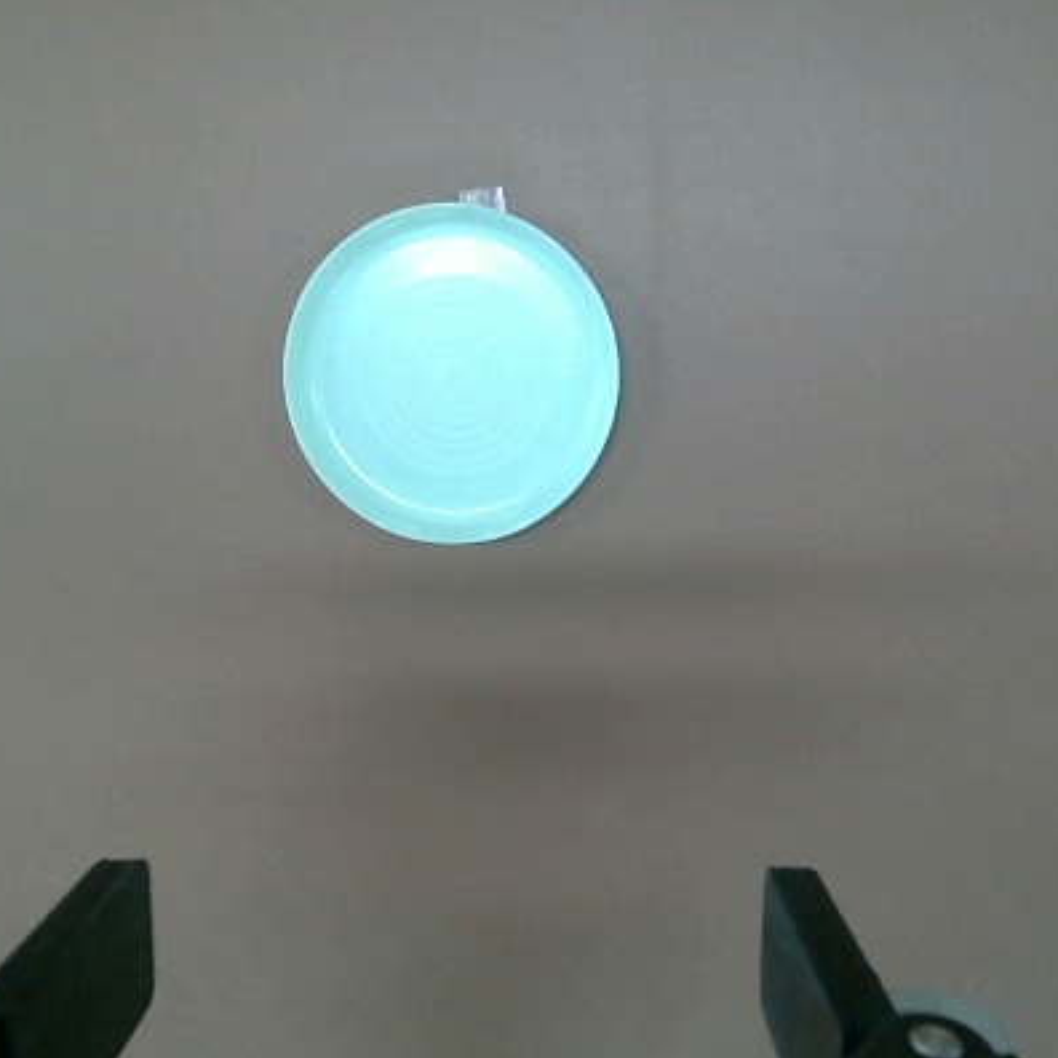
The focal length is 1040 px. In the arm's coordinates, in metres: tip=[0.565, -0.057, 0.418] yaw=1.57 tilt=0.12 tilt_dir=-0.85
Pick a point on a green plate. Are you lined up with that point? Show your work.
Green plate: pixel (452, 378)
Going straight down, the gripper lands at: (577, 481)
Offset right in the picture ≈ -0.069 m
Offset up in the picture ≈ 0.059 m
Picture right, in the arm's axes = (cos(yaw), sin(yaw)) = (cos(1.57), sin(1.57)) = (0.001, 1.000)
Picture up, in the arm's axes = (-sin(yaw), cos(yaw)) = (-1.000, 0.001)
Move = offset right * picture right + offset up * picture up = -0.069 * (0.001, 1.000) + 0.059 * (-1.000, 0.001) = (-0.059, -0.069) m
Goal = tip + move = (0.565, -0.057) + (-0.059, -0.069) = (0.506, -0.126) m
Length of the move = sqrt((-0.059)^2 + (-0.069)^2) = 0.091 m
Lined up (within 0.02 m)? 0.091 >= 0.02, so no
